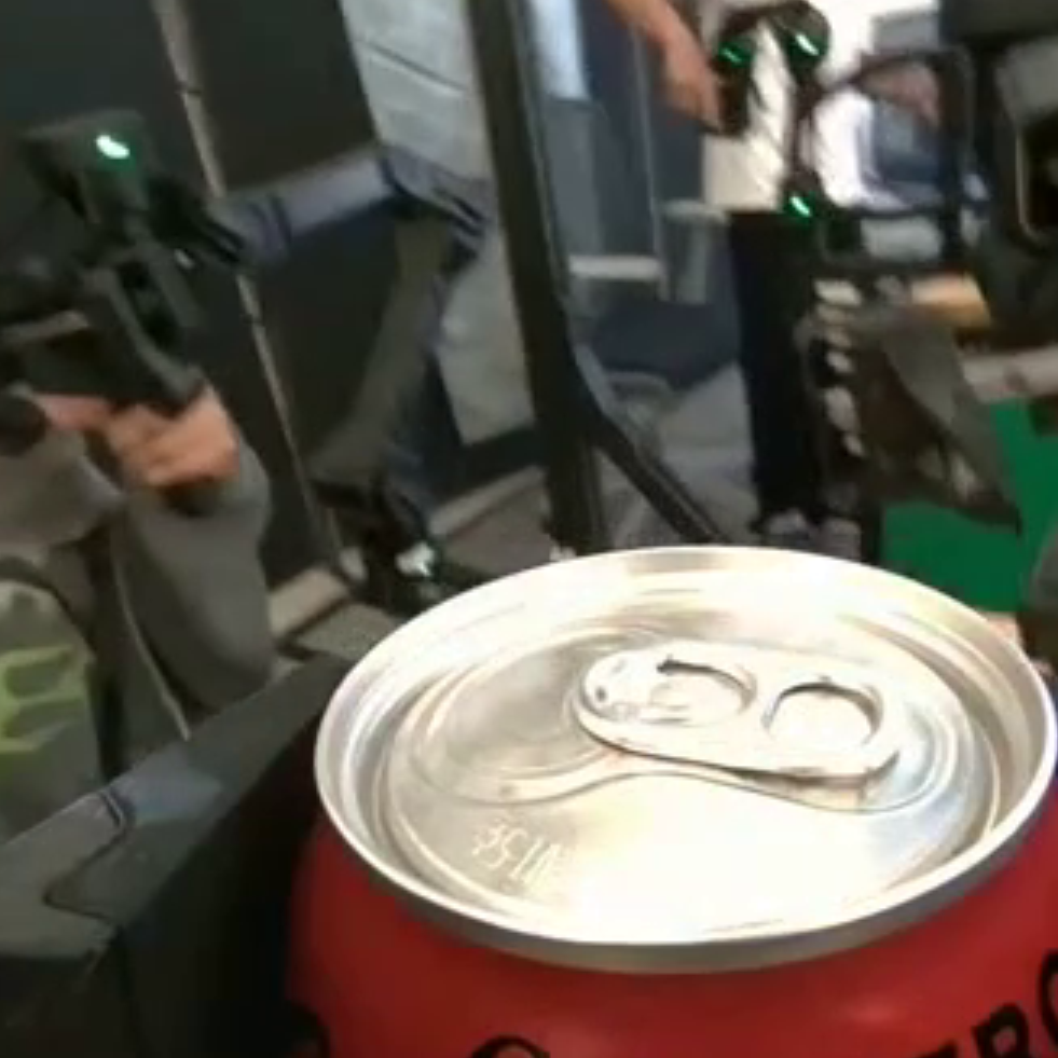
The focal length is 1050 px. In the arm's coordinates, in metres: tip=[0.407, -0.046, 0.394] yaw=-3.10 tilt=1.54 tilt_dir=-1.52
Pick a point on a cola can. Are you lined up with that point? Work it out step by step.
Cola can: at (700, 891)
Going straight down, the gripper lands at: (696, 715)
Error right in the picture ≈ -0.002 m
Error up in the picture ≈ -0.039 m
Picture right, in the arm's axes = (cos(yaw), sin(yaw)) = (cos(-3.10), sin(-3.10)) = (-0.999, -0.042)
Picture up, in the arm's axes = (-sin(yaw), cos(yaw)) = (0.042, -0.999)
Move = error right * picture right + error up * picture up = -0.002 * (-0.999, -0.042) + (-0.039) * (0.042, -0.999) = (0.000, 0.039) m
New position = tip + move = (0.407, -0.046) + (0.000, 0.039) = (0.407, -0.007) m
Length of the move = sqrt(0.000^2 + 0.039^2) = 0.039 m
Lined up (within 0.02 m)? 0.039 >= 0.02, so no
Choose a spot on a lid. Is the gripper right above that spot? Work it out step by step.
Lid: at (684, 758)
Going straight down, the gripper lands at: (696, 715)
Error right in the picture ≈ -0.002 m
Error up in the picture ≈ -0.027 m
Picture right, in the arm's axes = (cos(yaw), sin(yaw)) = (cos(-3.10), sin(-3.10)) = (-0.999, -0.042)
Picture up, in the arm's axes = (-sin(yaw), cos(yaw)) = (0.042, -0.999)
Move = error right * picture right + error up * picture up = -0.002 * (-0.999, -0.042) + (-0.027) * (0.042, -0.999) = (0.001, 0.027) m
New position = tip + move = (0.407, -0.046) + (0.001, 0.027) = (0.408, -0.019) m
Length of the move = sqrt(0.001^2 + 0.027^2) = 0.027 m
Lined up (within 0.02 m)? 0.027 >= 0.02, so no
